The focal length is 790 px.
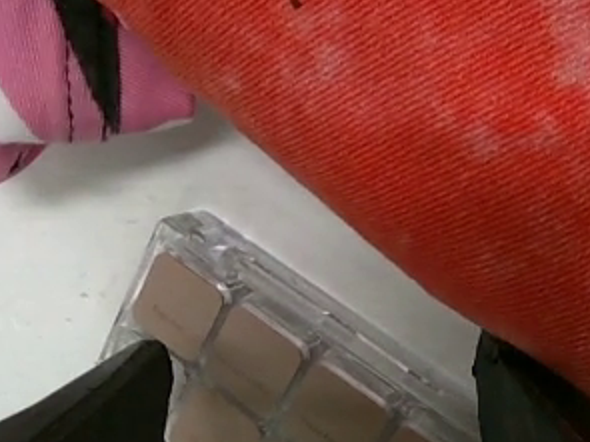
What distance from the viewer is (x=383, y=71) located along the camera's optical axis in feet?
0.347

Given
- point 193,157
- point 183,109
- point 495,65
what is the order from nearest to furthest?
point 495,65, point 183,109, point 193,157

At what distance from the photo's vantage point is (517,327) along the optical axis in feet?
0.366

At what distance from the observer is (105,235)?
193mm

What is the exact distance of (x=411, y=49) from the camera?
10.4 centimetres

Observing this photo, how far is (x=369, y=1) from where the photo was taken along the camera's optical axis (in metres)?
0.104

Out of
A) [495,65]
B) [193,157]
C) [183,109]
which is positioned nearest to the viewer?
[495,65]

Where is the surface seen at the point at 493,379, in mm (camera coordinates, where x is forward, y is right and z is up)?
(131, 33, -27)

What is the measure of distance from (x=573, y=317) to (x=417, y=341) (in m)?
0.057

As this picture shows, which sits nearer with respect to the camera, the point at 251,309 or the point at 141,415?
the point at 141,415

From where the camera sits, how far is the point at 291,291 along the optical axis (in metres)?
0.172

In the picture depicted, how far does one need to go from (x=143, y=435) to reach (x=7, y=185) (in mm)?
99

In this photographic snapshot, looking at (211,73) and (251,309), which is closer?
(211,73)

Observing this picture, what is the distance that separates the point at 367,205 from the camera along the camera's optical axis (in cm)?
11.5

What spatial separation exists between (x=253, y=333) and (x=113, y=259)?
47mm

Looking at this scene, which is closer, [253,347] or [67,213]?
[253,347]

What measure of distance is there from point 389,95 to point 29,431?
6.3cm

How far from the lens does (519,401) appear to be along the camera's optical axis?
0.112 metres

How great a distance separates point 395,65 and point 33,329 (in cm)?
14.0

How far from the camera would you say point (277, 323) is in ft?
0.538

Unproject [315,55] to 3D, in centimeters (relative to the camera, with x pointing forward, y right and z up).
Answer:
(10.8, 0.3, 2.2)

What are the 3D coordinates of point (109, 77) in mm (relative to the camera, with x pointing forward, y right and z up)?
(148, -34, 26)

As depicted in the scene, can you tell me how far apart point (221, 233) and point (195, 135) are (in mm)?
22
